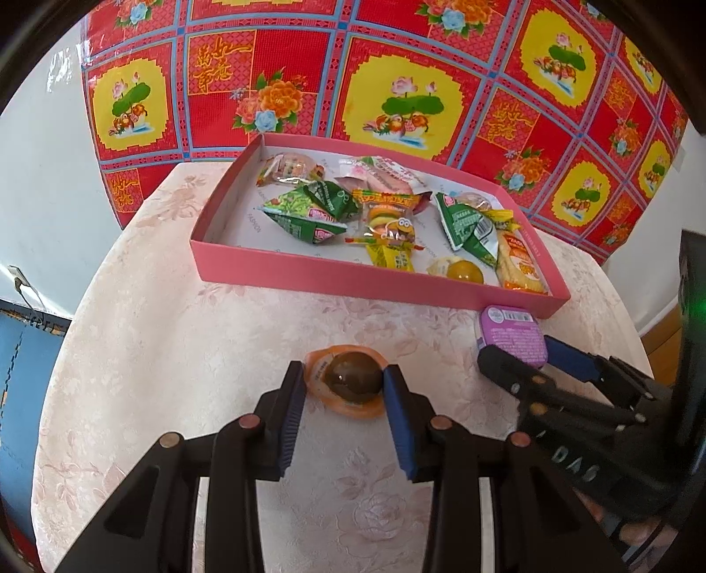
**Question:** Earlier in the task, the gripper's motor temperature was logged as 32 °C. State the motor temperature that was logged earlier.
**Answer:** The gripper's motor temperature was logged as 32 °C.

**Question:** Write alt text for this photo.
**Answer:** A black gripper reaches toward a small round brown item on a floral-covered table, with a box of snacks behind it.

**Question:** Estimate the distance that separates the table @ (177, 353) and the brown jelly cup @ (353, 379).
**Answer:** approx. 0.091 m

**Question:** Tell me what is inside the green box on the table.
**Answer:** The box is pink; it holds wrapped snacks.

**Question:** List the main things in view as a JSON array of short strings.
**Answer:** ["gripper jaws", "pink box", "wrapped snacks", "round brown item", "purple packet", "pale floral tablecloth", "red patterned covering"]

